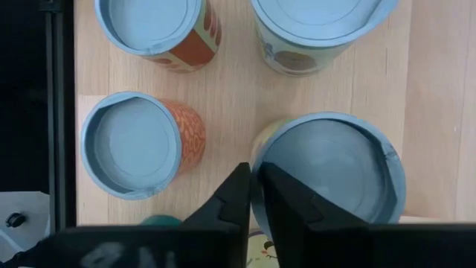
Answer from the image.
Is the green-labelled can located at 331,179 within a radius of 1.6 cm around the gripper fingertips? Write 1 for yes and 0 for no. 0
